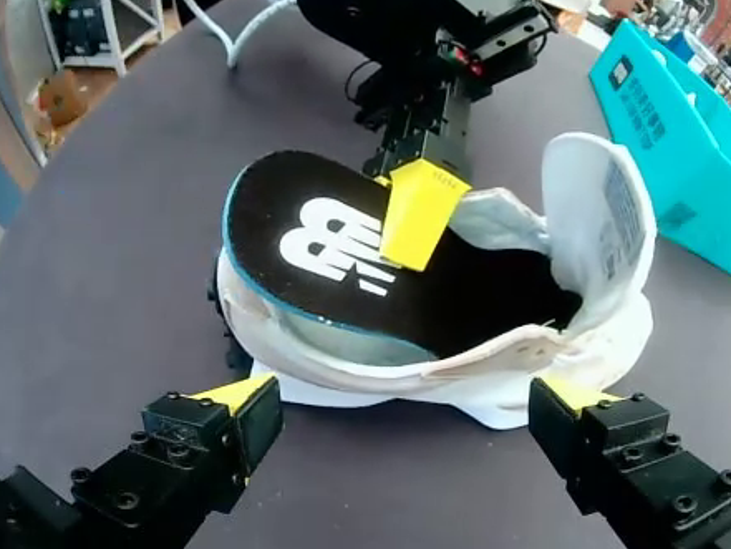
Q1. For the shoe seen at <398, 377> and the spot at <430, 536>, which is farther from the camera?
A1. The spot at <430, 536>.

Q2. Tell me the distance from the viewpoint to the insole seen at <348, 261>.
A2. 12.2 centimeters.

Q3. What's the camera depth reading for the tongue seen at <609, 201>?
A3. 9.9 centimeters.

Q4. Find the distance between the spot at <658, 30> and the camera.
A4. 262.6 centimeters.

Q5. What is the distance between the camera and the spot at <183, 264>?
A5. 22.4 centimeters.

